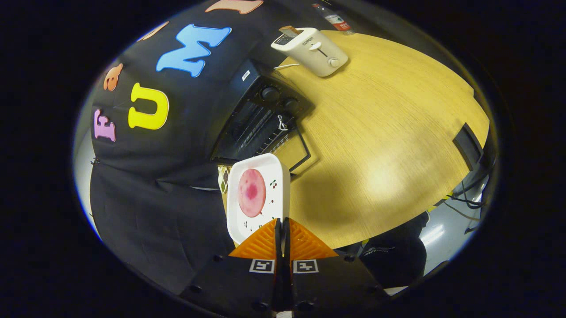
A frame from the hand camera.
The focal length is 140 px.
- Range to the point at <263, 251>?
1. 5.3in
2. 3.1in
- 2
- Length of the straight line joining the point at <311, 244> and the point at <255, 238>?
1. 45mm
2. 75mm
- 1
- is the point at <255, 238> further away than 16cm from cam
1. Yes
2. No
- 2
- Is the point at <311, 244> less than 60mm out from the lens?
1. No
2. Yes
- 1
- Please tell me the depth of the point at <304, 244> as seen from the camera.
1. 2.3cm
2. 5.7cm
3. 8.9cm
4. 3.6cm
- 3
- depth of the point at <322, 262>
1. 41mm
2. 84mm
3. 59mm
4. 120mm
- 3
